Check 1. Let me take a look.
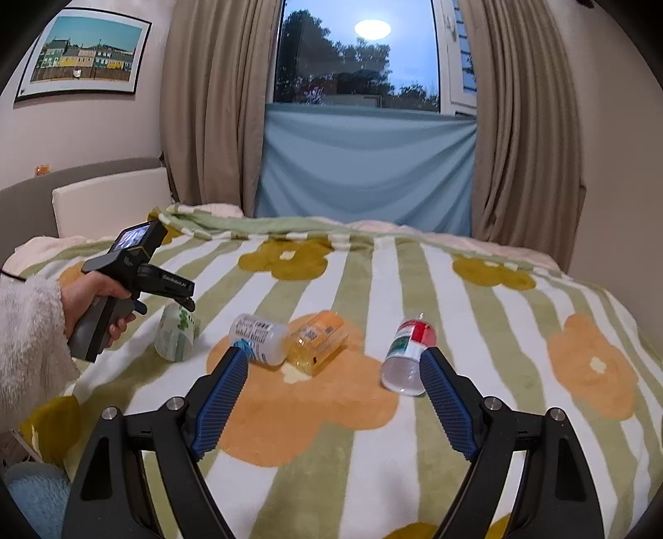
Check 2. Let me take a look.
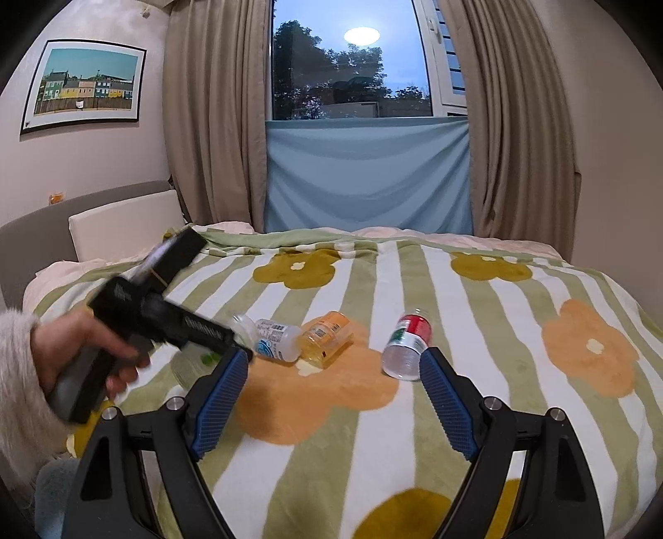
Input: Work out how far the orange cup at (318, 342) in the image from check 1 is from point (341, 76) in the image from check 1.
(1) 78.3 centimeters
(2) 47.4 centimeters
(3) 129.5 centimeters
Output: 3
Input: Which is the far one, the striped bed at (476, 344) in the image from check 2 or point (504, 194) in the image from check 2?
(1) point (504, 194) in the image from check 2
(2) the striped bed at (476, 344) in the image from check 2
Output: 1
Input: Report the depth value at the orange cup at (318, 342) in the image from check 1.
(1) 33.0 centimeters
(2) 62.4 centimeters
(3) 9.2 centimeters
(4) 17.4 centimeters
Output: 1
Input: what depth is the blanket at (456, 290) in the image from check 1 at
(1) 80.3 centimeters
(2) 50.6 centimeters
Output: 2
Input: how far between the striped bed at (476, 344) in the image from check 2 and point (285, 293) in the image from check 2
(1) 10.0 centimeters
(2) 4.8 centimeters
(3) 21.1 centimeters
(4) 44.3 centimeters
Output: 4
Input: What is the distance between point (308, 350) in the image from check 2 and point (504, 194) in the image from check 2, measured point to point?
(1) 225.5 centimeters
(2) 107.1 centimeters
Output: 2
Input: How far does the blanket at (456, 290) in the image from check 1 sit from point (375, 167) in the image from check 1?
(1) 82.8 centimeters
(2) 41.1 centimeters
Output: 1
